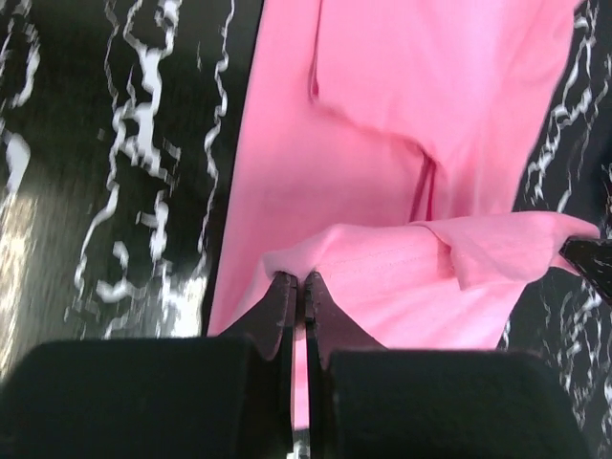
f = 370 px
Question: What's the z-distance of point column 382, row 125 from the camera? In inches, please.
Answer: 9.5 inches.

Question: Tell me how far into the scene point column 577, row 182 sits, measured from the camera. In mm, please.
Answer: 344 millimetres.

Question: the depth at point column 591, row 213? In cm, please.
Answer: 36.0 centimetres.

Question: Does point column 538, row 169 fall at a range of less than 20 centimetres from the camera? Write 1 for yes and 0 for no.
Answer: 0

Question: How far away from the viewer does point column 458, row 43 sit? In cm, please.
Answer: 26.0 centimetres.

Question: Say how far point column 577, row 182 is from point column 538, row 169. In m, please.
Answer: 0.056 metres.

